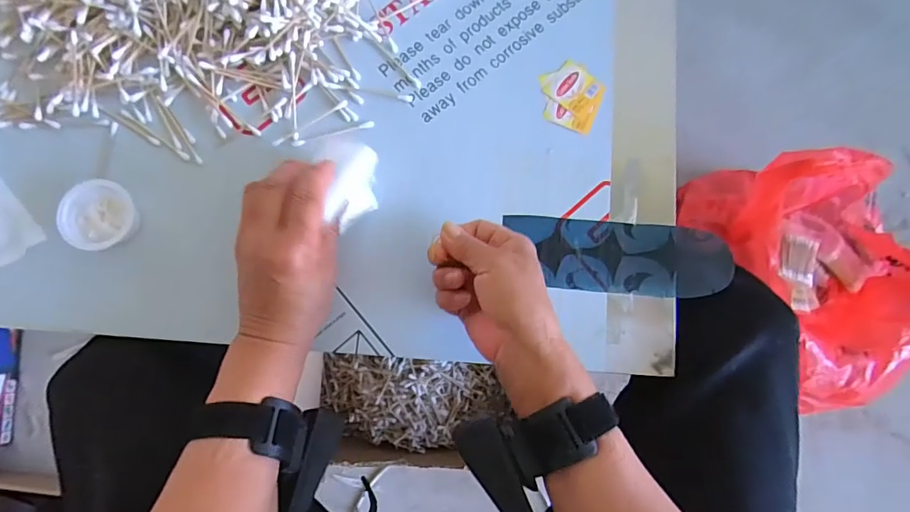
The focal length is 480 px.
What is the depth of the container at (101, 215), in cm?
38.3
